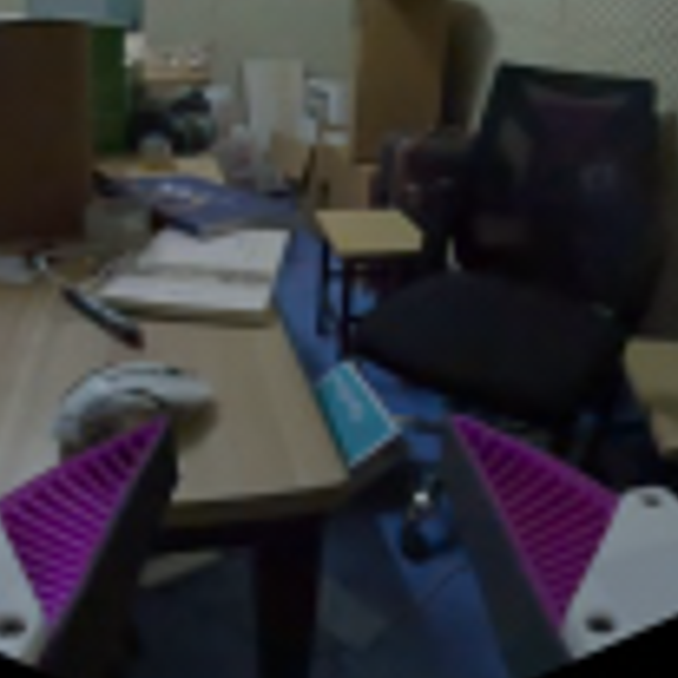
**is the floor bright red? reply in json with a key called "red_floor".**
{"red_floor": "no"}

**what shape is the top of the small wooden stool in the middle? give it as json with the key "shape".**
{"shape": "square"}

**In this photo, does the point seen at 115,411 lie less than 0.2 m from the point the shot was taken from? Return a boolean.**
false

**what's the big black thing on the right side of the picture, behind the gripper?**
it's a black office chair.

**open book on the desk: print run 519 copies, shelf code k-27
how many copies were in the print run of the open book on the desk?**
the open book's print run was 519 copies.

